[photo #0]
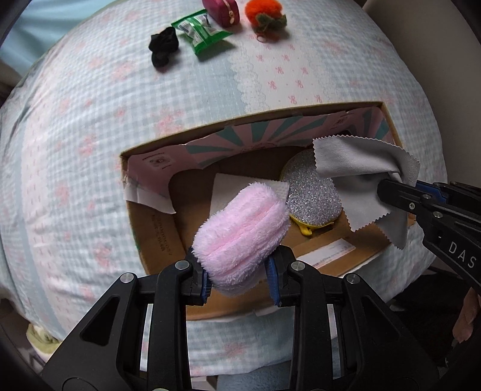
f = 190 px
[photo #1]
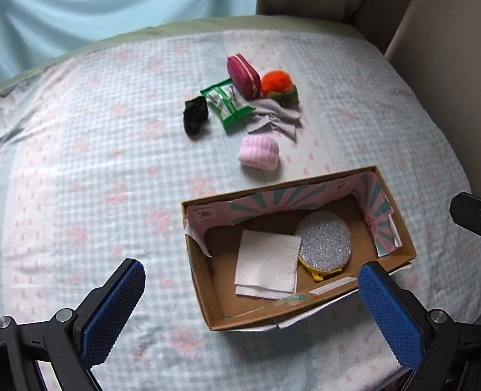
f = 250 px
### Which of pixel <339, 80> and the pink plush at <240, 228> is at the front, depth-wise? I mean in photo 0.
The pink plush at <240, 228>.

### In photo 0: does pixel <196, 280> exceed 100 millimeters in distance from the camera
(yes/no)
No.

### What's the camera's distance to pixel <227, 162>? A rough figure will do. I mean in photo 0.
Approximately 246 millimeters.

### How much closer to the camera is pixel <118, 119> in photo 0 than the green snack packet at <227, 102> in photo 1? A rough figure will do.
242 millimeters.

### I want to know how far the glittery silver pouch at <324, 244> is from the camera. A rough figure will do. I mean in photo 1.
Approximately 398 millimeters.

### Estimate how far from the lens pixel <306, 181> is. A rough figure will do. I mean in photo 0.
Approximately 236 millimeters.

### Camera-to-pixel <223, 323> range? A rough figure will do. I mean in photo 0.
Approximately 229 millimeters.

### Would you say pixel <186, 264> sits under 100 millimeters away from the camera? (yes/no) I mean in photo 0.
Yes.

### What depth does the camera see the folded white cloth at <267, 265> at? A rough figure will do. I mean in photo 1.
Approximately 397 millimeters.

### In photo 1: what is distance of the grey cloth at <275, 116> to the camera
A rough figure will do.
Approximately 519 millimeters.

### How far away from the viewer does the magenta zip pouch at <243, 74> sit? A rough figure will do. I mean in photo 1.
Approximately 494 millimeters.

